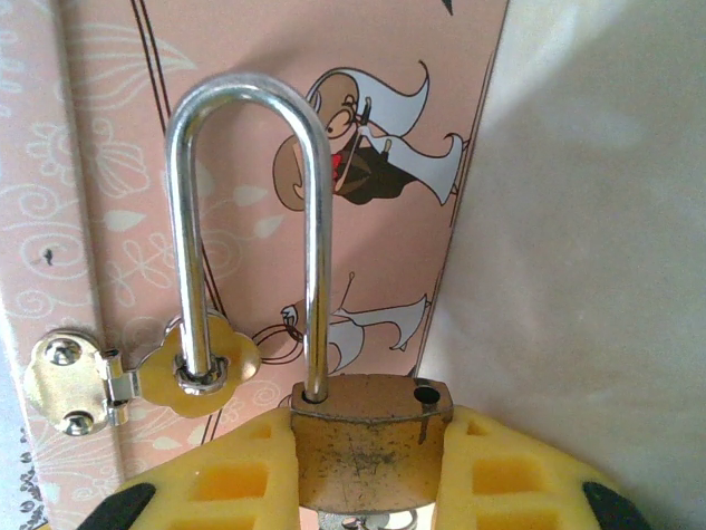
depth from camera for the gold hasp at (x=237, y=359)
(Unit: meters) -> 0.09 meters
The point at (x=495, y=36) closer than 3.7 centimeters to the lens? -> no
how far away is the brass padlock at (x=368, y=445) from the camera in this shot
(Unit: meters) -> 0.07 meters
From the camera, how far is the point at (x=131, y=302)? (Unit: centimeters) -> 8 centimeters
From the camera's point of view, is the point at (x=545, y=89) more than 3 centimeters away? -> yes
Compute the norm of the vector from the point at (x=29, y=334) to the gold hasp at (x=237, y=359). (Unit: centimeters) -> 4 centimeters
